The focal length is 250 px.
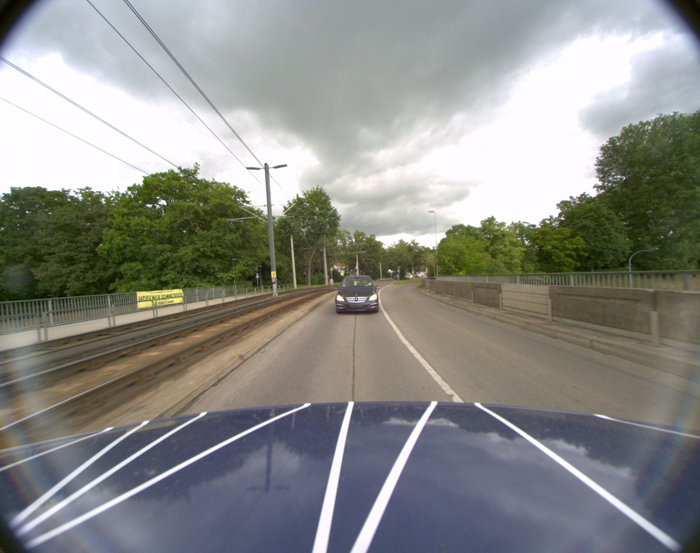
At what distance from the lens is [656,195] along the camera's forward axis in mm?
50254

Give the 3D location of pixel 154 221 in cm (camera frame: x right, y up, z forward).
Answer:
(-1999, 586, 2493)

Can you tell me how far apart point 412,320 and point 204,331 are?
6659 millimetres

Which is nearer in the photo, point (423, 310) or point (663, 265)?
point (423, 310)

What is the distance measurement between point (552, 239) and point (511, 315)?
56.6 m

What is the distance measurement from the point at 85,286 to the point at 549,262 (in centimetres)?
7618

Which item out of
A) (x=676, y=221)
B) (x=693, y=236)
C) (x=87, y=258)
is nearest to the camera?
(x=87, y=258)

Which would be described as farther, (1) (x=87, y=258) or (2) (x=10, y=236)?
(2) (x=10, y=236)

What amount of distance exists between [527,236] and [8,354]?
222ft

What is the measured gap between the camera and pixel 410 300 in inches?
540

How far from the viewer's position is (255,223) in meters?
30.6

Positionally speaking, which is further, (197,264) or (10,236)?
(10,236)

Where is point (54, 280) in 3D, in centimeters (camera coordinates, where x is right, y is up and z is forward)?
(-3370, -13, 2791)

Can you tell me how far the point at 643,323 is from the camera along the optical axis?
409cm

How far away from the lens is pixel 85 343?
23.5ft

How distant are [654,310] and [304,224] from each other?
39854 millimetres

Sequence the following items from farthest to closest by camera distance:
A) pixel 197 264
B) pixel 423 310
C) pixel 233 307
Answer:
pixel 197 264
pixel 233 307
pixel 423 310

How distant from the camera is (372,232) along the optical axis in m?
60.9

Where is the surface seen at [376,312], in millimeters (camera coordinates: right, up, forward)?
(1004, -1319, 9841)

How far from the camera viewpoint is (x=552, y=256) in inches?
2010

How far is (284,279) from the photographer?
149ft

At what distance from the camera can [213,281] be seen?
988 inches

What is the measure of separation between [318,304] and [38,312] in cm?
1140
